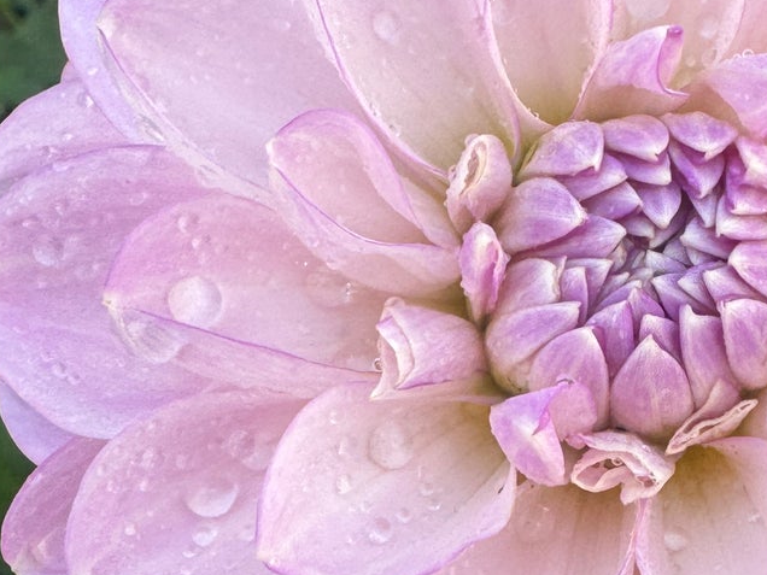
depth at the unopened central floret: 26 cm
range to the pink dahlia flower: 26 cm
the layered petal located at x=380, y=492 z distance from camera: 25 cm
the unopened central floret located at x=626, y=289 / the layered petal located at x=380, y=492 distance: 3 cm
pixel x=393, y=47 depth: 26 cm
